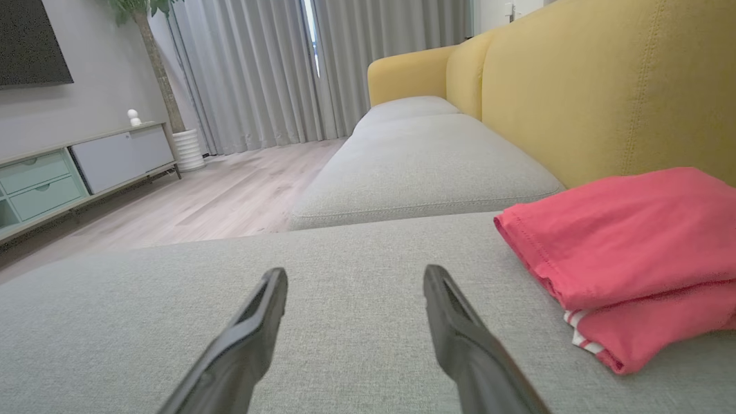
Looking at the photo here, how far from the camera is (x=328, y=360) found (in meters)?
0.23

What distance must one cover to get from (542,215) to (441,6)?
11.573 ft

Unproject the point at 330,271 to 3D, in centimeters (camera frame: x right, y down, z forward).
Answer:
(-3.8, 6.5, 33.9)

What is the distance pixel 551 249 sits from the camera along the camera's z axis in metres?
0.28

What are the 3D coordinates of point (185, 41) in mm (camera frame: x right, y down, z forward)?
(-1879, -1709, 3598)

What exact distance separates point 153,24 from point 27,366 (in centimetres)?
403.2

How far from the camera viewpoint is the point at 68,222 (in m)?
2.13

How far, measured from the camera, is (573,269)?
250 millimetres

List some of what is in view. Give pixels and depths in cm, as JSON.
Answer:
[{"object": "TV cabinet", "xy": [31, 182], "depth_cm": 172.0}]

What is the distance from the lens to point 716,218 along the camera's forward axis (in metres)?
0.23

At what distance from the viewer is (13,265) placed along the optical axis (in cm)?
156.7

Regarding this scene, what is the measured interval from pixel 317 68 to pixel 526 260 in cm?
362.5

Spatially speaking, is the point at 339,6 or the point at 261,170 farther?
the point at 339,6

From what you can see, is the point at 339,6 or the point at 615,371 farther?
the point at 339,6

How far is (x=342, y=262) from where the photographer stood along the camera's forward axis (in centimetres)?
35.5

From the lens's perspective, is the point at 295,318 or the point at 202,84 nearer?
the point at 295,318

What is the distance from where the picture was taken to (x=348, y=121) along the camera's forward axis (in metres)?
3.70

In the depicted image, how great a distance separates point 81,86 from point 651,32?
3223 millimetres
